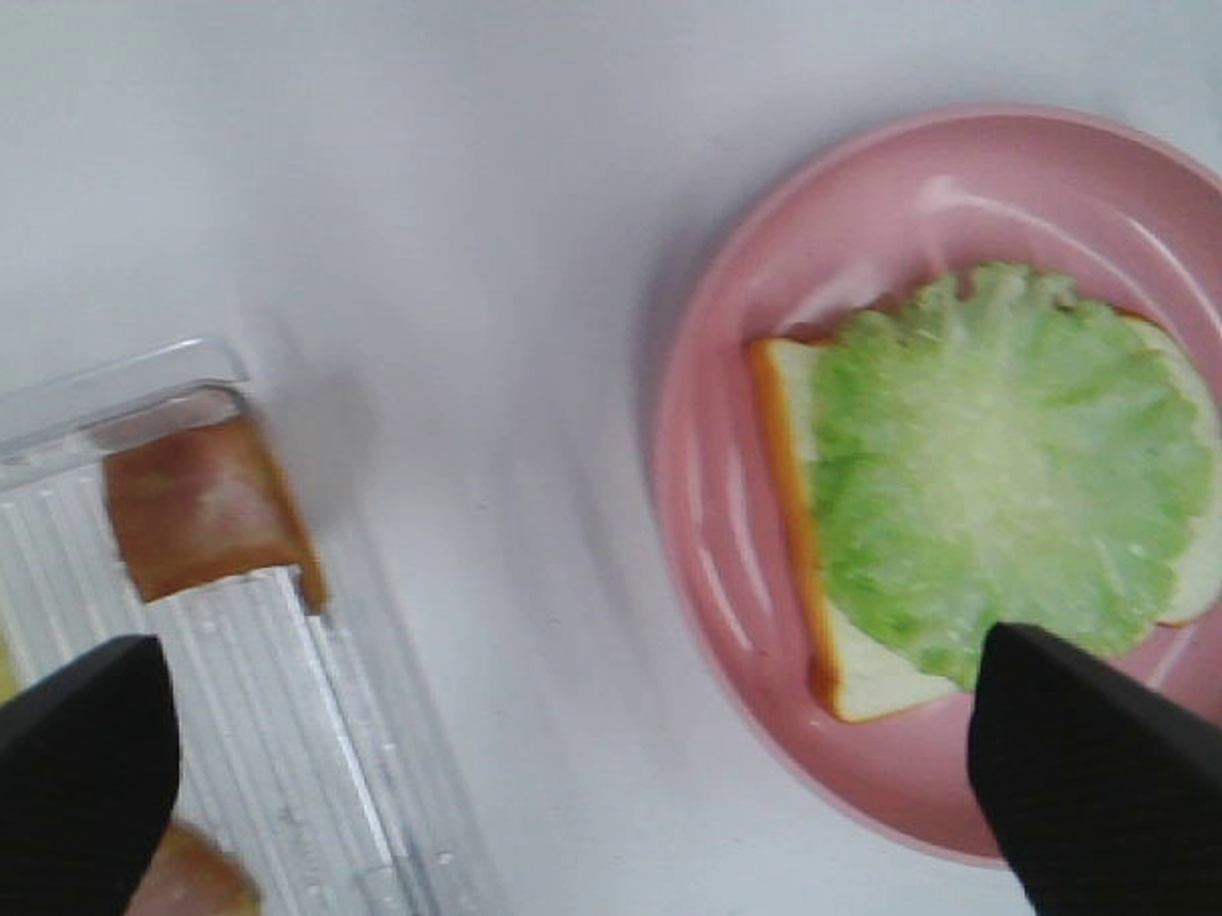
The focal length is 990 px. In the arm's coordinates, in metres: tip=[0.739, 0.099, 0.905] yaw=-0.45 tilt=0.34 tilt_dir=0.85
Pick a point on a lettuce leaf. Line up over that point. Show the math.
Lettuce leaf: pixel (1001, 506)
Going straight down, the gripper lands at: (507, 522)
Offset right in the picture ≈ 0.138 m
Offset up in the picture ≈ 0.009 m
Picture right, in the arm's axes = (cos(yaw), sin(yaw)) = (cos(-0.45), sin(-0.45)) = (0.900, -0.435)
Picture up, in the arm's axes = (-sin(yaw), cos(yaw)) = (0.435, 0.900)
Move = offset right * picture right + offset up * picture up = 0.138 * (0.900, -0.435) + 0.009 * (0.435, 0.900) = (0.128, -0.052) m
Target = tip + move = (0.739, 0.099) + (0.128, -0.052) = (0.867, 0.047) m
Length of the move = sqrt(0.128^2 + (-0.052)^2) = 0.138 m
Lined up before the move (within 0.02 m)? 0.138 >= 0.02, so no
